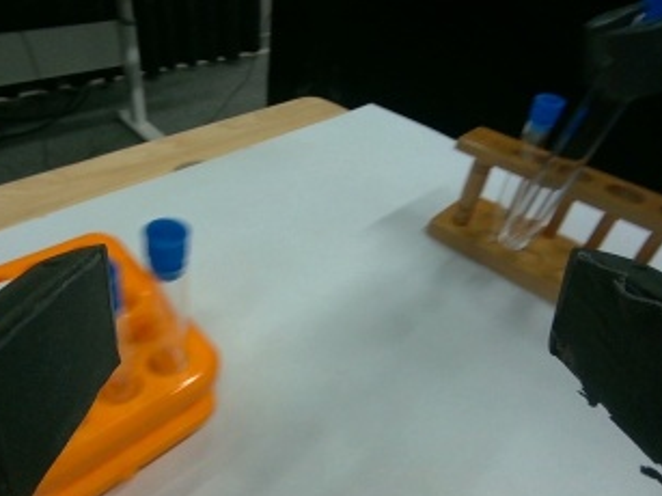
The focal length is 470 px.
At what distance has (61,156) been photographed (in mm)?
1547

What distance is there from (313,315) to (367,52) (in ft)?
3.696

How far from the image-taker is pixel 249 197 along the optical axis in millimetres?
396

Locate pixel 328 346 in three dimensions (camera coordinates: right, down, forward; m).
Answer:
(-0.002, 0.059, 0.283)

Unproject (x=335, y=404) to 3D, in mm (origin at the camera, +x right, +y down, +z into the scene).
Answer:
(2, 84, 253)

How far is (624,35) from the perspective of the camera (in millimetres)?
163

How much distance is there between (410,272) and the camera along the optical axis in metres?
0.348

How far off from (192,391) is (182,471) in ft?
0.144

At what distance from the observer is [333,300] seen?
31.4 cm

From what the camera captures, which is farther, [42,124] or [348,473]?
[42,124]

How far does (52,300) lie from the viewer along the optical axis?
0.066 metres

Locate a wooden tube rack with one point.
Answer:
(589, 216)

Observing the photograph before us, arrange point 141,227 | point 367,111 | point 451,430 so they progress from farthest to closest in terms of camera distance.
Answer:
point 367,111 → point 141,227 → point 451,430

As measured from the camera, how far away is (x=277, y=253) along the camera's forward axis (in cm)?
34.4

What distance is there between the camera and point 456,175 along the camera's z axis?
471 millimetres

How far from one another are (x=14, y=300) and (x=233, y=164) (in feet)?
1.264

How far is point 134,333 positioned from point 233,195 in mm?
208

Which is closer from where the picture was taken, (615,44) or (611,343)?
(611,343)
